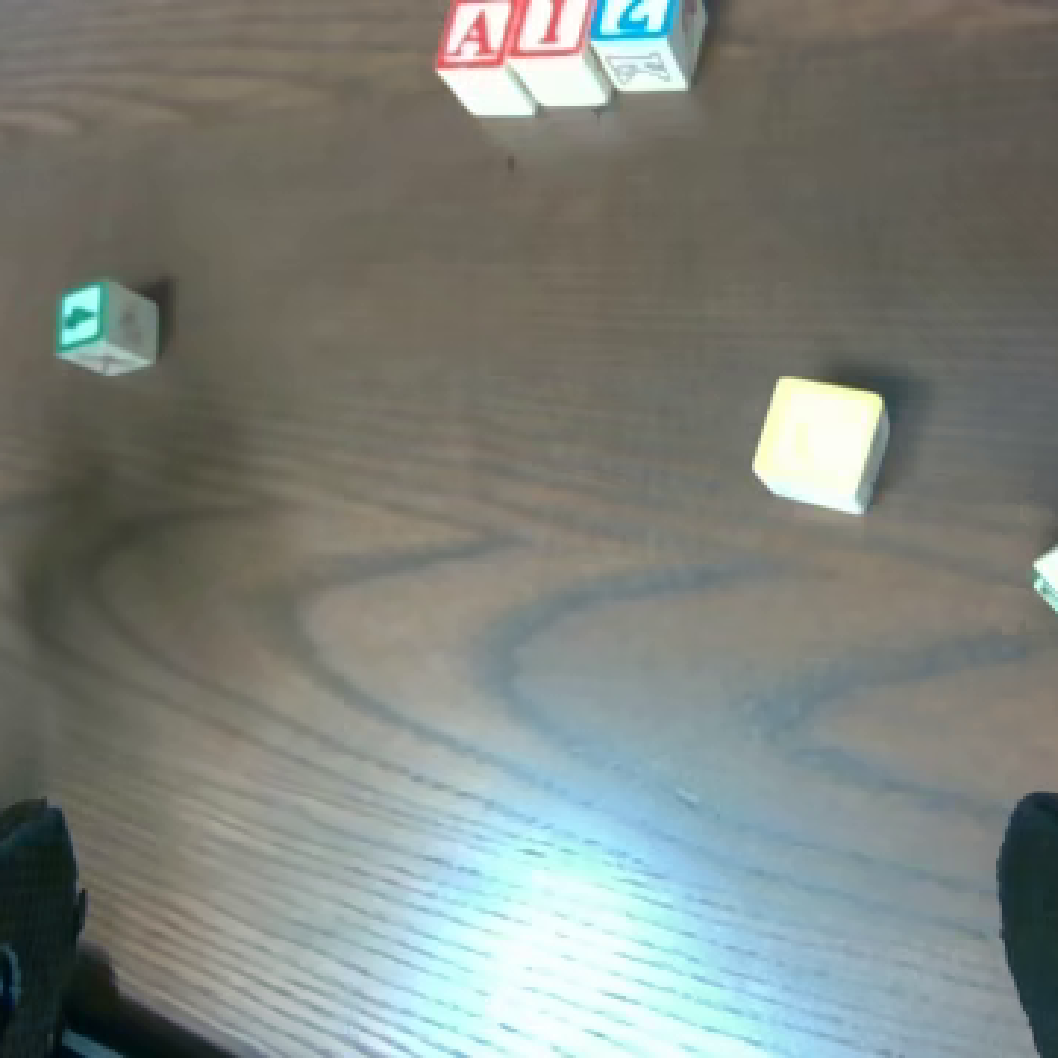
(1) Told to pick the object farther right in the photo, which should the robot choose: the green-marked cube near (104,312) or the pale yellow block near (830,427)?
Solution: The pale yellow block.
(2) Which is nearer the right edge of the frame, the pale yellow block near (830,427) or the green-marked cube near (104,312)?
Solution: The pale yellow block.
